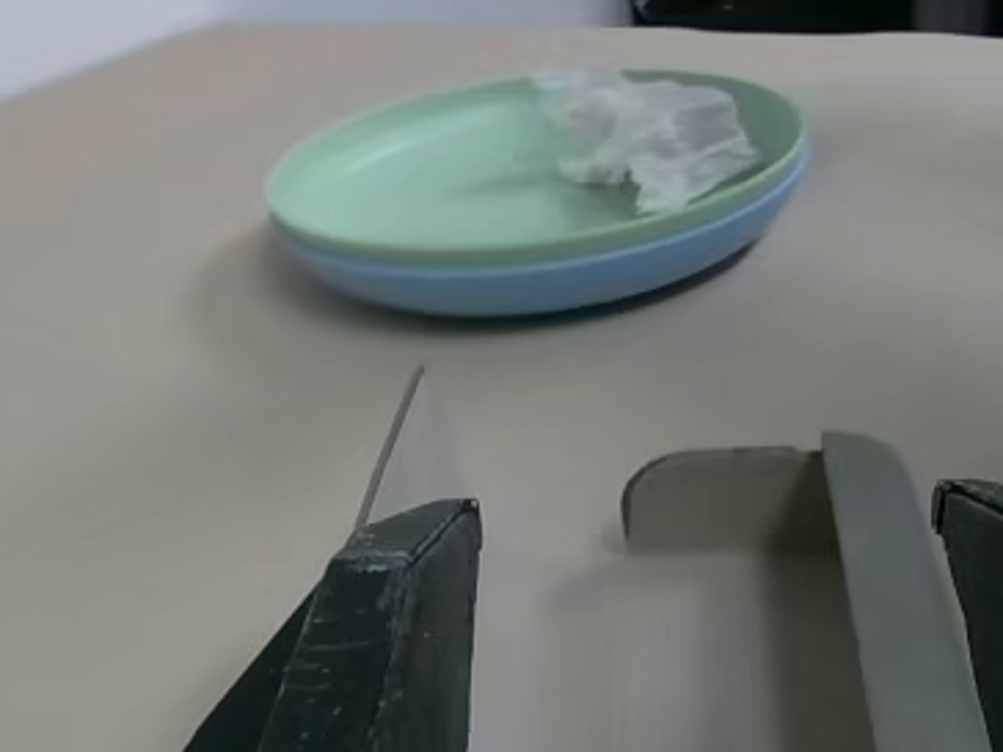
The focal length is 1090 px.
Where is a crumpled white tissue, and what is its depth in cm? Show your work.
Pixel: (651, 130)
Opposite edges: (555, 143), (750, 143)
Span in pixels = 750 - 555 = 195 px
Actual span: about 7.5 cm
Distance = focal length * actual span / span in pixels = 1090 * 7.5 / 195 = 41.9 cm
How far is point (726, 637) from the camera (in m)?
0.207
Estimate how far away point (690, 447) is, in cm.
26.7
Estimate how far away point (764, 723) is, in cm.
18.9
